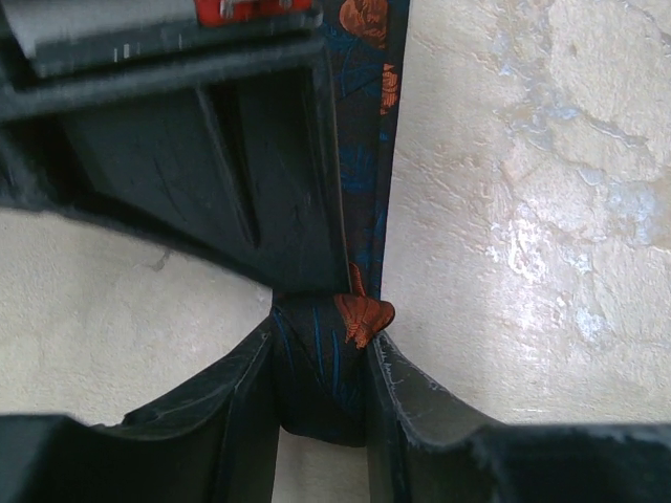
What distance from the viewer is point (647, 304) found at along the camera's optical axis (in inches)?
5.92

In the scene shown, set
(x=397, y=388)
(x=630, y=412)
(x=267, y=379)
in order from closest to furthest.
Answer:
(x=397, y=388), (x=267, y=379), (x=630, y=412)

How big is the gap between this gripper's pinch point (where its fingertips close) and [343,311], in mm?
24

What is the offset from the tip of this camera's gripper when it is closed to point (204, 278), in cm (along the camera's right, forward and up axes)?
(-4.3, 1.5, 1.5)

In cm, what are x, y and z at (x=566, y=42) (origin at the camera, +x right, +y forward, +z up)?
(8.9, 17.2, 8.1)

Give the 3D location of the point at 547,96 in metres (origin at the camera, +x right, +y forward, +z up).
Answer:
(0.080, 0.168, 0.058)

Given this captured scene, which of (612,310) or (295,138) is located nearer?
(295,138)

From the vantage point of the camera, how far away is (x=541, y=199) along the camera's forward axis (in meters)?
0.160

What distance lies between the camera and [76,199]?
0.311ft

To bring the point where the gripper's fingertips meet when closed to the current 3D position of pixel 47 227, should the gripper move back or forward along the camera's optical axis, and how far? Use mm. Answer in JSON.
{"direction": "forward", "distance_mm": 23}

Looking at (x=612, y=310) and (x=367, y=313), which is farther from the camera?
(x=612, y=310)

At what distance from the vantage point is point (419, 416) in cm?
7.3

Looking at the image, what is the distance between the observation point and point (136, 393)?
15.6 centimetres

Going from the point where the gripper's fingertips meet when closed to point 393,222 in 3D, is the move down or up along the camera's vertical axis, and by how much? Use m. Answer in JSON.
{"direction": "up", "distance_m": 0.035}

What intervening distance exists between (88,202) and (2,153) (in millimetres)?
18

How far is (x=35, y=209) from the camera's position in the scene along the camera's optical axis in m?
0.090

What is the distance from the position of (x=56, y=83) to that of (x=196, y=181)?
0.032 m

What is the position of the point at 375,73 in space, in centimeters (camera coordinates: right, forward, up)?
(1.5, 16.2, 6.4)

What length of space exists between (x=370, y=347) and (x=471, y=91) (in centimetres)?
11.0

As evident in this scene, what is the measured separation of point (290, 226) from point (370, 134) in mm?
65

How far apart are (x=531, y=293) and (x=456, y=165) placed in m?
0.053

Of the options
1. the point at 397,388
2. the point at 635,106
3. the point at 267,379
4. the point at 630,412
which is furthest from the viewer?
the point at 635,106

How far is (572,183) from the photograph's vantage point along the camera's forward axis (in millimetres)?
160

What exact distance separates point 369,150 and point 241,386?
98 mm

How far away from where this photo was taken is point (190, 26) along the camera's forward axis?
0.074m

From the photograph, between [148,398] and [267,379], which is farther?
[148,398]

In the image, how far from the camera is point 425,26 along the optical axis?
17.7 centimetres
